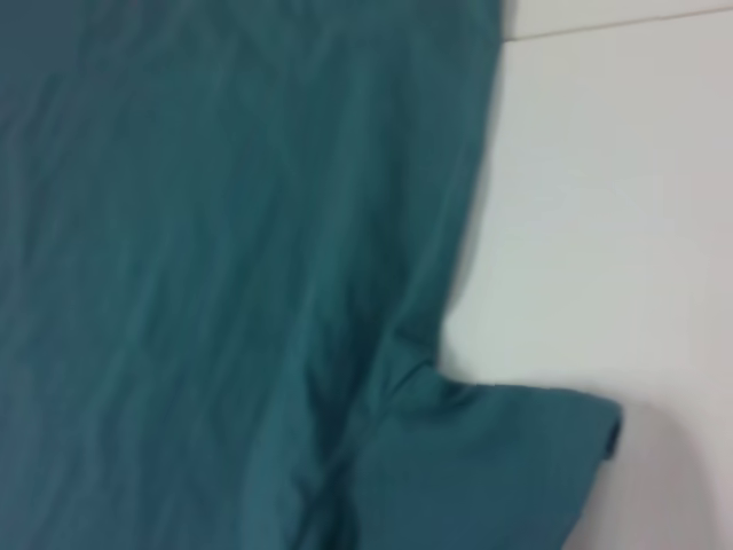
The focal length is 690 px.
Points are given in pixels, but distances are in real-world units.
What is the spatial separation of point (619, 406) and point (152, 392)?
0.643 ft

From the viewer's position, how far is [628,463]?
233 mm

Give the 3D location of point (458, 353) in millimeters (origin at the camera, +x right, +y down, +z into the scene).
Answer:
(33, 30, 270)

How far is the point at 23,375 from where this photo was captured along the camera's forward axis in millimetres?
342

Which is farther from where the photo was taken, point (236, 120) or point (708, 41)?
point (236, 120)

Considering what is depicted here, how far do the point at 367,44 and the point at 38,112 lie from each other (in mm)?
220

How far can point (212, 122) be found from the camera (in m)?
0.380

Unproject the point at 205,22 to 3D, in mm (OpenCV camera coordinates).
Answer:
(-102, -155, 424)

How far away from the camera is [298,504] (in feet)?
0.848

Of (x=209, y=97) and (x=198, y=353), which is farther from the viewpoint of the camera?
(x=209, y=97)

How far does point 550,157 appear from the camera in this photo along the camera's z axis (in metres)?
0.296

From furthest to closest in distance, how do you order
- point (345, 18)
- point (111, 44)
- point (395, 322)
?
point (111, 44)
point (345, 18)
point (395, 322)

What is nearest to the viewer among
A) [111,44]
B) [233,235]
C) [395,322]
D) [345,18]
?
[395,322]

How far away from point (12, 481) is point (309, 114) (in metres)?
0.223

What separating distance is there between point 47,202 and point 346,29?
194mm

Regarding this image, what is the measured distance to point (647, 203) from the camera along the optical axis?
272 millimetres

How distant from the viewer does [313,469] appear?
262 millimetres

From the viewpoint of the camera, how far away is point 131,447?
0.301 metres

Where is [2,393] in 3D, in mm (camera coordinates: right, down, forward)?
(-180, 56, 341)

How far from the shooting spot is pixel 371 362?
27.8cm

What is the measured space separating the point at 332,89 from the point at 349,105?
0.057 ft

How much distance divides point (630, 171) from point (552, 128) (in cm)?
4.0

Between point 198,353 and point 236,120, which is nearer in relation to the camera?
point 198,353
